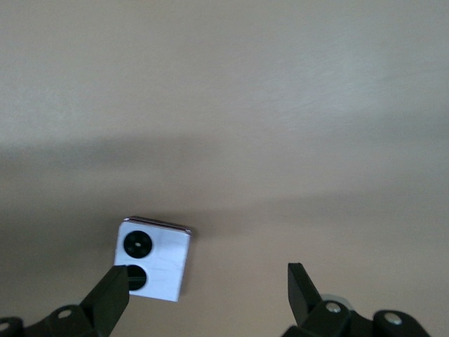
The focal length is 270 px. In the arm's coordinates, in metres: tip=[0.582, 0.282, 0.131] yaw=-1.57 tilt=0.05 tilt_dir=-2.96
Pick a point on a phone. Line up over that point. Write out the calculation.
Phone: pixel (155, 259)
Spot straight below the gripper: (214, 203)
Gap right in the image ≈ -0.064 m
Gap up in the image ≈ -0.057 m
Image right, in the arm's axes = (cos(yaw), sin(yaw)) = (cos(-1.57), sin(-1.57)) = (0.001, -1.000)
Image up, in the arm's axes = (-sin(yaw), cos(yaw)) = (1.000, 0.001)
Move = gap right × image right + gap up × image up = -0.064 × (0.001, -1.000) + (-0.057) × (1.000, 0.001) = (-0.057, 0.064) m
Goal = tip + move = (0.582, 0.282) + (-0.057, 0.064) = (0.525, 0.346) m
Distance to move = √((-0.057)² + 0.064²) = 0.086 m
Already lined up (within 0.02 m)? 0.086 ≥ 0.02, so no
